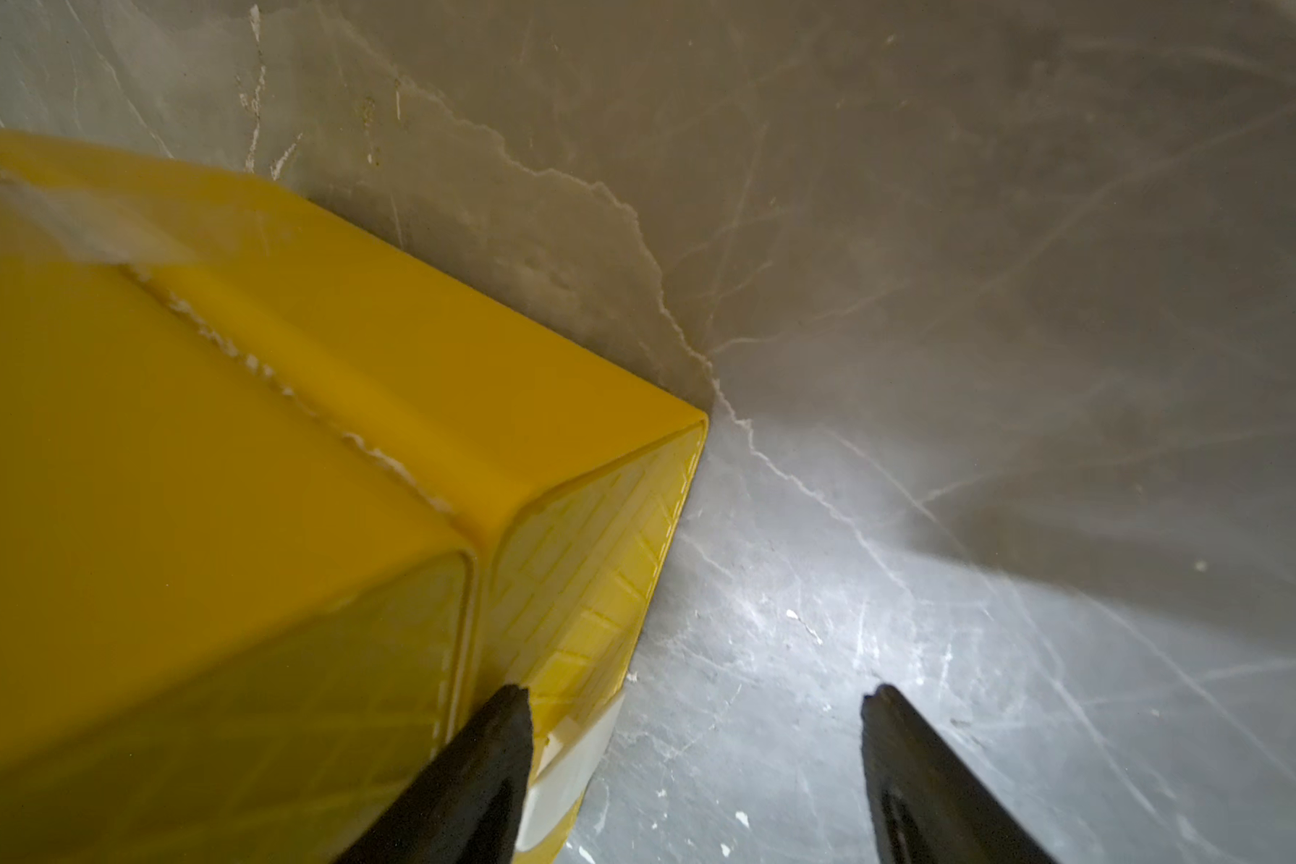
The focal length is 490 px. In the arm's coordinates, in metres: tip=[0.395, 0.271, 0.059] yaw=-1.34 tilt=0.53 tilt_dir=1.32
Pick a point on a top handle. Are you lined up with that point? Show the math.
Top handle: at (569, 760)
Spot straight below the gripper: (768, 586)
Error right in the image: about -0.049 m
Error up in the image: about -0.051 m
Image right, in the arm's axes = (cos(yaw), sin(yaw)) = (cos(-1.34), sin(-1.34)) = (0.229, -0.973)
Image up, in the arm's axes = (-sin(yaw), cos(yaw)) = (0.973, 0.229)
Move = error right * image right + error up * image up = -0.049 * (0.229, -0.973) + (-0.051) * (0.973, 0.229) = (-0.061, 0.036) m
Target = tip + move = (0.395, 0.271) + (-0.061, 0.036) = (0.334, 0.307) m
Distance to move = sqrt((-0.061)^2 + 0.036^2) = 0.071 m
Lined up (within 0.02 m)? 0.071 >= 0.02, so no
